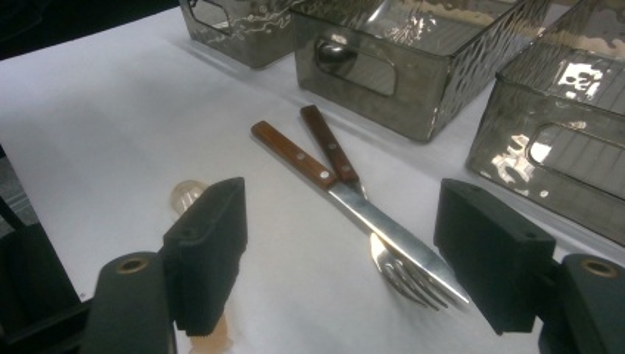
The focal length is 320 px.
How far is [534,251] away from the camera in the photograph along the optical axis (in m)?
0.066

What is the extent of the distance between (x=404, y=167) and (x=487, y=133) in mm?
61

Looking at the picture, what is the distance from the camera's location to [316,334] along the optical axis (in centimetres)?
16.8

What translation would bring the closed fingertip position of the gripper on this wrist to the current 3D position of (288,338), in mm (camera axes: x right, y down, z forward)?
(-21, 78, 54)

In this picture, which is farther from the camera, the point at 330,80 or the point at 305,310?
the point at 330,80

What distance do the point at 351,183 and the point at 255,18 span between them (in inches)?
8.21

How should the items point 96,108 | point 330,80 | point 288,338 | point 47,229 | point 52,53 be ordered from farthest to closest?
point 52,53, point 96,108, point 330,80, point 47,229, point 288,338

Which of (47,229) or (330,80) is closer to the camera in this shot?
(47,229)

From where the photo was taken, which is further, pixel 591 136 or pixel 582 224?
pixel 582 224

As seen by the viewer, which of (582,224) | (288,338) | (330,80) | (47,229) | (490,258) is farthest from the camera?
(330,80)

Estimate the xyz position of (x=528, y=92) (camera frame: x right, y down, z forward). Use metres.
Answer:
(0.121, -0.048, 0.178)

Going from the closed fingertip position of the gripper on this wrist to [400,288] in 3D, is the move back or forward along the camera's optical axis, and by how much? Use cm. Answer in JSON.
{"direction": "forward", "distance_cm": 6.4}

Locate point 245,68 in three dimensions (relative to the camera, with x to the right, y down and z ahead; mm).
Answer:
(-76, -125, 368)

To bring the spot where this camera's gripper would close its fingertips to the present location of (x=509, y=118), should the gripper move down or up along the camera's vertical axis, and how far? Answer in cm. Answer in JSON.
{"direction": "up", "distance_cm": 4.2}

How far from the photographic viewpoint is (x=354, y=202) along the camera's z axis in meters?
0.217

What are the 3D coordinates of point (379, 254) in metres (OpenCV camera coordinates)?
(0.041, 0.047, 0.194)

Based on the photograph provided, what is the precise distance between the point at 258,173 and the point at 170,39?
0.987ft

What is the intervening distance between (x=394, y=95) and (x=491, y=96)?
0.072 m

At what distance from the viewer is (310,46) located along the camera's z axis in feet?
0.934

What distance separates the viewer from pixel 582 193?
0.188m

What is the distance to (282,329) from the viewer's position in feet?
0.558

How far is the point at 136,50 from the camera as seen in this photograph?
41.5 centimetres

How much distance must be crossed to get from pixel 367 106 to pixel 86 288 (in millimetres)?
241

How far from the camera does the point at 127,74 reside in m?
0.374

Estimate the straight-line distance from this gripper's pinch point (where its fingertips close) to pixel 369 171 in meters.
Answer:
0.138

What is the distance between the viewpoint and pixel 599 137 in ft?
0.547

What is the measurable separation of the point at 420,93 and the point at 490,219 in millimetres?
176
